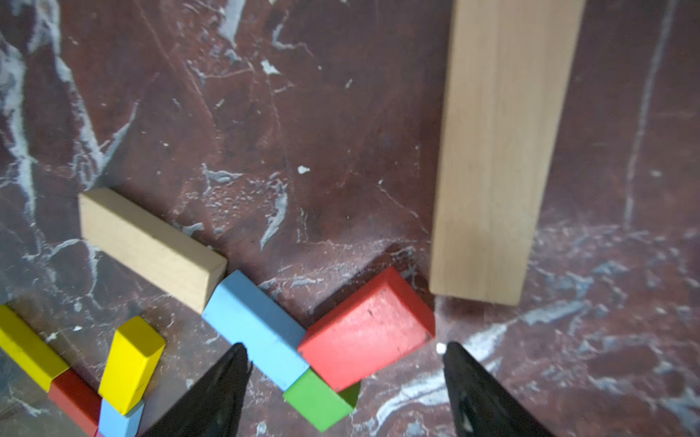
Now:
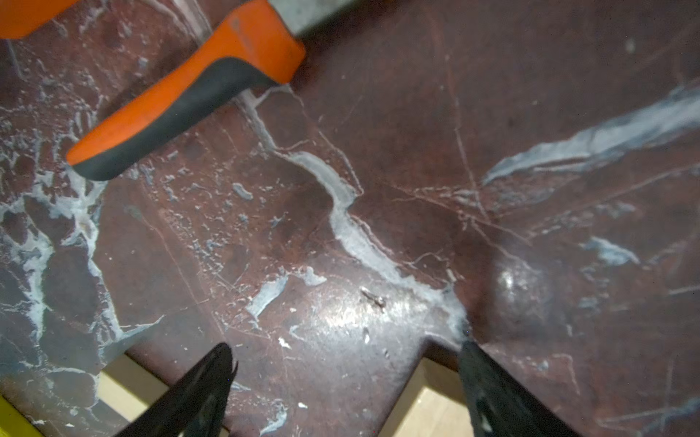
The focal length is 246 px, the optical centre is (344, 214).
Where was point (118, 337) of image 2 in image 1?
[100, 165]
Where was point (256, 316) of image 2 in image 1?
[232, 39]
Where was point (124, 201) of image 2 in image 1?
out of view
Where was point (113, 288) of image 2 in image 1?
[85, 89]
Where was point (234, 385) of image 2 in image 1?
[223, 175]
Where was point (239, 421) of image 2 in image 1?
[235, 238]
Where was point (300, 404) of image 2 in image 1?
[300, 169]
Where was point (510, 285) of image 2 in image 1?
out of view
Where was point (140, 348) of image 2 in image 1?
[123, 171]
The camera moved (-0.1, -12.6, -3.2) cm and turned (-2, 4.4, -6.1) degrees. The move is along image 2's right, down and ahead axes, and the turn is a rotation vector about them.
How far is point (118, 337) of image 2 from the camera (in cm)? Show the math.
Match in image 1: (100, 165)
Lens distortion: small, but non-square pixels can throw off triangulation
Depth by eye ≈ 16.6 cm
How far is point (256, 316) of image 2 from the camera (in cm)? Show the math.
Match in image 1: (232, 39)
Lens distortion: small, but non-square pixels can throw off triangulation
Depth by eye ≈ 12.7 cm
